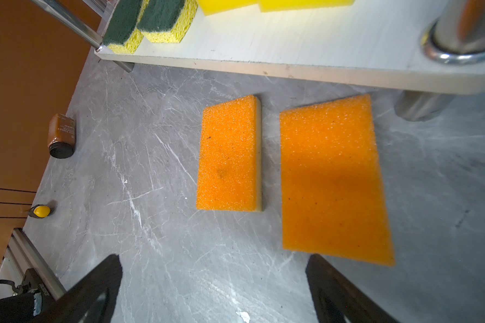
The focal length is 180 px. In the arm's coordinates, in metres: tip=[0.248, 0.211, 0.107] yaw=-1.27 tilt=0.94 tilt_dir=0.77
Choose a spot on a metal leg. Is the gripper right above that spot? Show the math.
Metal leg: at (418, 106)
Where the gripper would land: (269, 247)
Offset right in the picture ≈ 0.119 m
Offset up in the picture ≈ 0.090 m
Picture right, in the arm's axes = (cos(yaw), sin(yaw)) = (cos(-1.27), sin(-1.27)) = (0.296, -0.955)
Picture up, in the arm's axes = (-sin(yaw), cos(yaw)) = (0.955, 0.296)
Move = offset right × picture right + offset up × picture up = 0.119 × (0.296, -0.955) + 0.090 × (0.955, 0.296) = (0.121, -0.087) m
Goal = tip + move = (0.248, 0.211) + (0.121, -0.087) = (0.369, 0.124) m
Distance to move = √(0.121² + (-0.087)²) = 0.149 m
Lined up (within 0.02 m)? 0.149 ≥ 0.02, so no
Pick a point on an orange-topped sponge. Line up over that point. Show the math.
Orange-topped sponge: at (334, 210)
Where the gripper would land: (269, 247)
Offset right in the picture ≈ 0.058 m
Offset up in the picture ≈ 0.027 m
Picture right, in the arm's axes = (cos(yaw), sin(yaw)) = (cos(-1.27), sin(-1.27)) = (0.296, -0.955)
Picture up, in the arm's axes = (-sin(yaw), cos(yaw)) = (0.955, 0.296)
Move = offset right × picture right + offset up × picture up = 0.058 × (0.296, -0.955) + 0.027 × (0.955, 0.296) = (0.043, -0.047) m
Goal = tip + move = (0.248, 0.211) + (0.043, -0.047) = (0.291, 0.164) m
Distance to move = √(0.043² + (-0.047)²) = 0.064 m
Lined up to begin with (within 0.02 m)? 0.064 ≥ 0.02, so no
